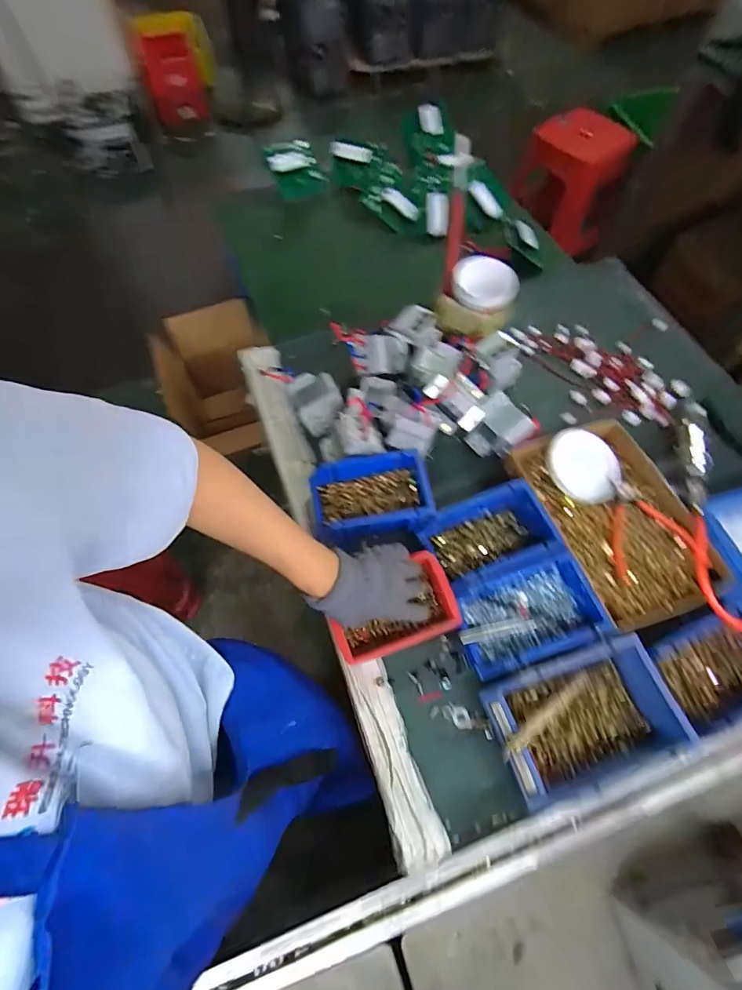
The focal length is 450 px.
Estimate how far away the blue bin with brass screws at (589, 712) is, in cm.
48.7
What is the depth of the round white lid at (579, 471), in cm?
61.9
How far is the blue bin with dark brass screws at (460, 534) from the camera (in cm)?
58.9
